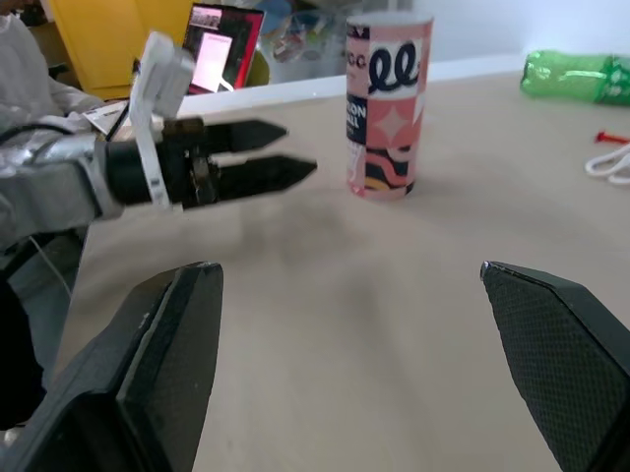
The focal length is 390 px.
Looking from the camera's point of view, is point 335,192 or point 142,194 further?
point 335,192

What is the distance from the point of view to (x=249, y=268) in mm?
300

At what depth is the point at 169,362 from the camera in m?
0.062

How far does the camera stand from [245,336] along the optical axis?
247mm

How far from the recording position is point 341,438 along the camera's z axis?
19.0cm

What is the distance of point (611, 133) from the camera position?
0.462m

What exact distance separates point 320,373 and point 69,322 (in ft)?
0.617

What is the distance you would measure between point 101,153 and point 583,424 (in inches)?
11.98

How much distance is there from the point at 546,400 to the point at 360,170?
30.0 centimetres

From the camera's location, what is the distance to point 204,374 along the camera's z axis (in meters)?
0.078

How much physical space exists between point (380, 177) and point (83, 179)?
0.241 m

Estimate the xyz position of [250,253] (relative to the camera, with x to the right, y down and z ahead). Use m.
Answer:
(-0.055, 0.014, 0.316)

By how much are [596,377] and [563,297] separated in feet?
0.051

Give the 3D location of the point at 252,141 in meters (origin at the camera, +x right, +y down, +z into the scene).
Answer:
(-0.053, -0.078, 0.315)

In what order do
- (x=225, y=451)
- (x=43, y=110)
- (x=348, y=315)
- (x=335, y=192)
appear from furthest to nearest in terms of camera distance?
(x=43, y=110) → (x=335, y=192) → (x=348, y=315) → (x=225, y=451)

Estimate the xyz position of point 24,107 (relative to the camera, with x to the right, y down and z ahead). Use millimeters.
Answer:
(-785, -345, 1015)

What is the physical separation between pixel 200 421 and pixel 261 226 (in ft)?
0.901

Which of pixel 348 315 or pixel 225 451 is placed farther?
pixel 348 315

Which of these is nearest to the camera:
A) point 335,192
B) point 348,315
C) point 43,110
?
point 348,315

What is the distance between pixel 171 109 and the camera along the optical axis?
0.860ft

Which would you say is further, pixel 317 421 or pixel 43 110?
pixel 43 110

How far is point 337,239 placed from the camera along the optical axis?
1.062ft

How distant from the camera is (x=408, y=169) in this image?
358mm
